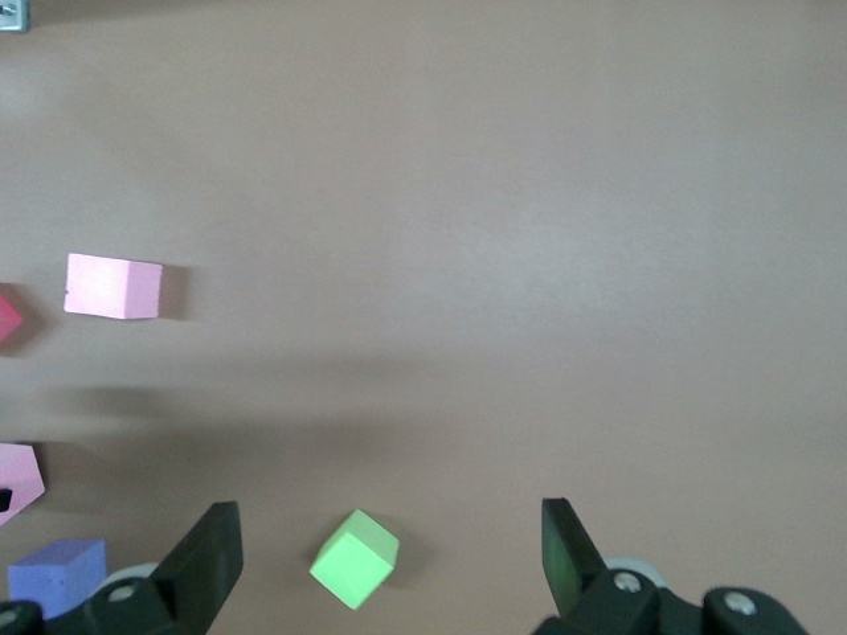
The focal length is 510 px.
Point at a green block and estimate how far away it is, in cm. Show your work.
Pixel: (354, 558)
Endpoints: (329, 591), (383, 528)
Size in the image = sqrt((383 - 329)^2 + (591 - 528)^2) = 83 px
Real size ≈ 8.1 cm
Distance from the camera = focal length * real size / size in the image = 510 * 8.1 / 83 = 49.8 cm
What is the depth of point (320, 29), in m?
0.549
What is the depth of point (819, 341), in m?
0.533
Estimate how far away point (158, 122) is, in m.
0.562
